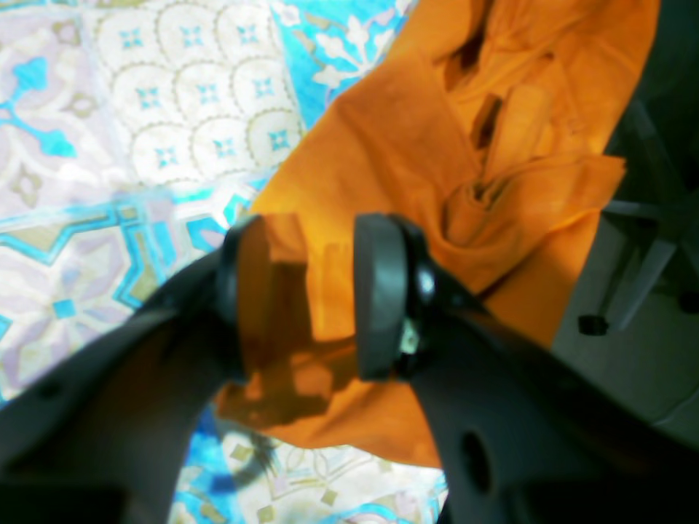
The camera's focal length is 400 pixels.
What's the distance from my viewpoint to point (211, 471) in millimeters? No need to be exact. 184 mm
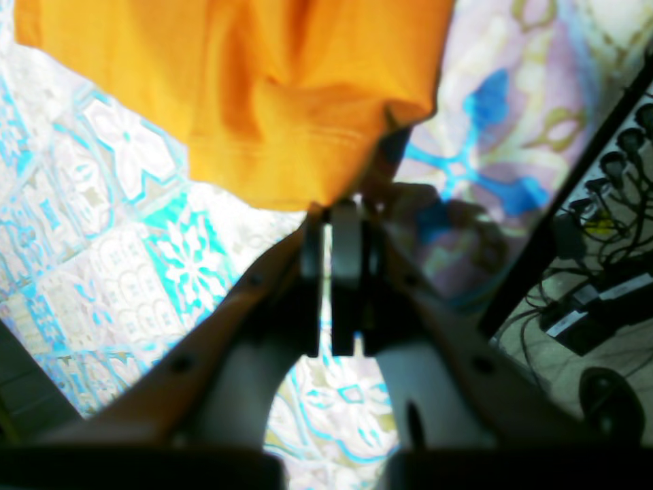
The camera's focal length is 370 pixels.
What's the distance from my viewpoint to the power strip at (629, 123) in millimeters? No need to be exact. 590 mm
